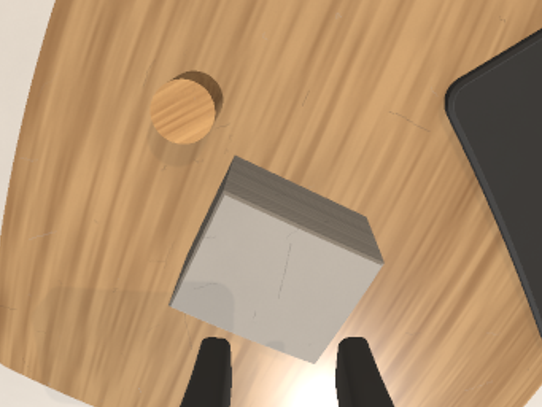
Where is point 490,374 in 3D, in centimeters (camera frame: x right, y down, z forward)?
(11.4, 9.1, 22.7)

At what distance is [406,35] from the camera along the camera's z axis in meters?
0.167

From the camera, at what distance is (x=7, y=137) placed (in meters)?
0.185

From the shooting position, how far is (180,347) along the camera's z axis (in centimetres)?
22.1

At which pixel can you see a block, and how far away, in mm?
(277, 263), 157 mm

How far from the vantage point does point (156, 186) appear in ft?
0.627

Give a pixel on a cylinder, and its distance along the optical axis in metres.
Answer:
(186,107), 0.156 metres

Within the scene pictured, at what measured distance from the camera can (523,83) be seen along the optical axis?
6.44 inches

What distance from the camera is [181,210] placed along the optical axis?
19.5cm

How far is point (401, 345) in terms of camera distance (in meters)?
0.219

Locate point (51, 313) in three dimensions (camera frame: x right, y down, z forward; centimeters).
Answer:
(-10.7, 5.5, 21.8)

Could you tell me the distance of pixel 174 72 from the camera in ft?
0.570
